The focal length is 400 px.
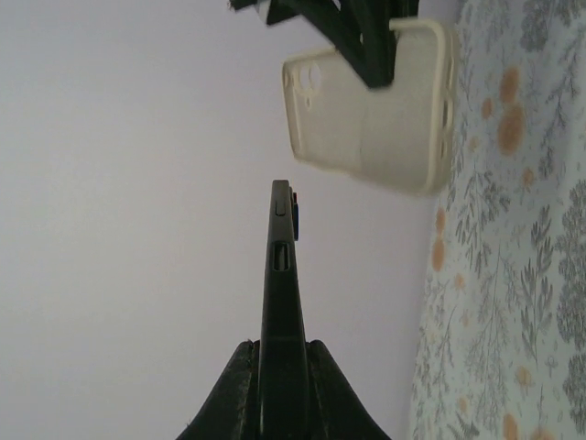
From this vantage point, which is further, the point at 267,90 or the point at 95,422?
the point at 95,422

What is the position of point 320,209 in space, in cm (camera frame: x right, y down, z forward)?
(3.3, -1.3, 50.7)

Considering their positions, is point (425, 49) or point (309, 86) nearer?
point (425, 49)

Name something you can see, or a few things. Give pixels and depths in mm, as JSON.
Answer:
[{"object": "case", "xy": [378, 119], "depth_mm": 210}, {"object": "phone", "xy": [282, 285], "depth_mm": 92}]

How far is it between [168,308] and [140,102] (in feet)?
0.880

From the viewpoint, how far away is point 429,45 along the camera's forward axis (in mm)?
168

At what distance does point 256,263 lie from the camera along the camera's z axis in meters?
0.512

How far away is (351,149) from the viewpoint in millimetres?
241

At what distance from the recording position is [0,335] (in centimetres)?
52.3

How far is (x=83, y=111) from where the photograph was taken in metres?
0.491

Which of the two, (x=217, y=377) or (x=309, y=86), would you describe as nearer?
(x=309, y=86)

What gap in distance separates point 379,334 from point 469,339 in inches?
6.39

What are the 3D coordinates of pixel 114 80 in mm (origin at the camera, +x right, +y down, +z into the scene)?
(-226, -177, 487)

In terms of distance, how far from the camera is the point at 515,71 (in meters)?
0.336

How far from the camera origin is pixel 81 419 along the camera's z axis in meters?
0.533

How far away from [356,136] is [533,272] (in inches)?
6.63

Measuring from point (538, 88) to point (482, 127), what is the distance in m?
0.085

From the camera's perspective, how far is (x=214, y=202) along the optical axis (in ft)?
1.651
